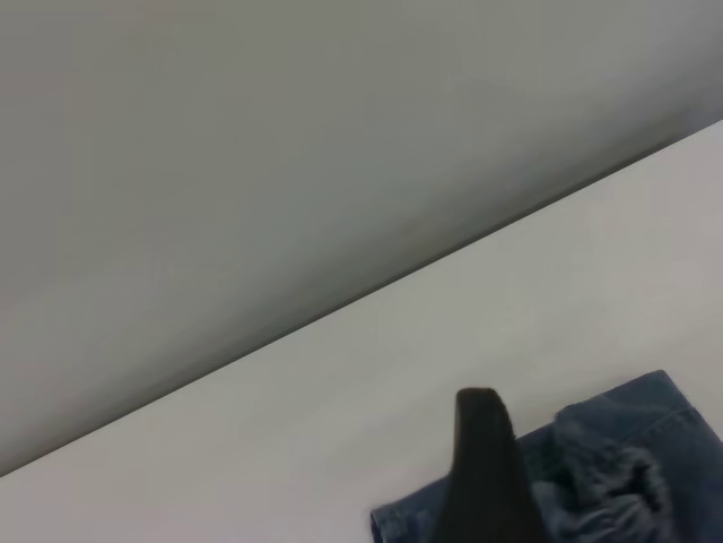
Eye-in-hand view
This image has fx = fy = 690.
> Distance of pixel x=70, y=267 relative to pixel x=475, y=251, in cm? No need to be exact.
27 centimeters
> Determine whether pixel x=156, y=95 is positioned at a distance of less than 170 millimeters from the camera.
nope
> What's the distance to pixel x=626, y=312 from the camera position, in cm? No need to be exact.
46 centimeters
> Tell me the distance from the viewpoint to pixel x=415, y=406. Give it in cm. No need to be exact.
44 centimeters
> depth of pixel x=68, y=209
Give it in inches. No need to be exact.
14 inches
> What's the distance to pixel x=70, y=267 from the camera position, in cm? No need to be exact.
38 centimeters
